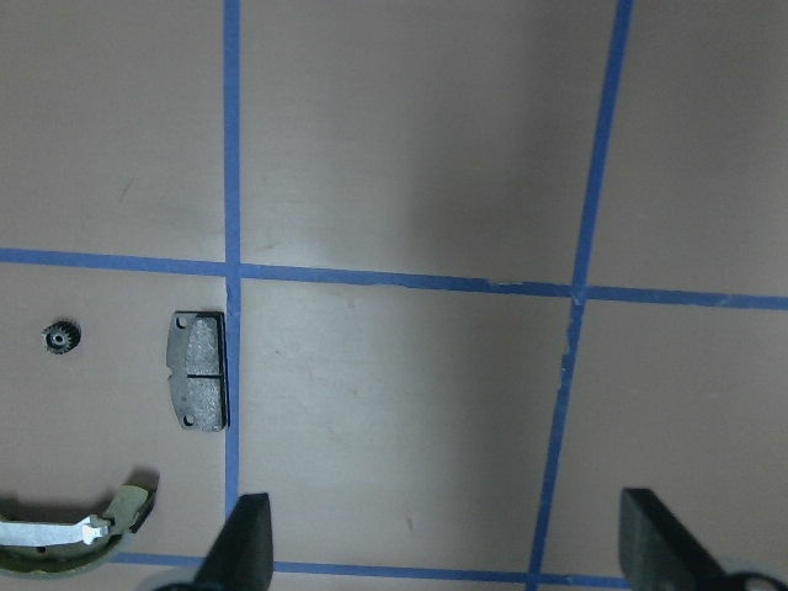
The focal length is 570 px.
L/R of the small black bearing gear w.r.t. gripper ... left
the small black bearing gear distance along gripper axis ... 24 cm
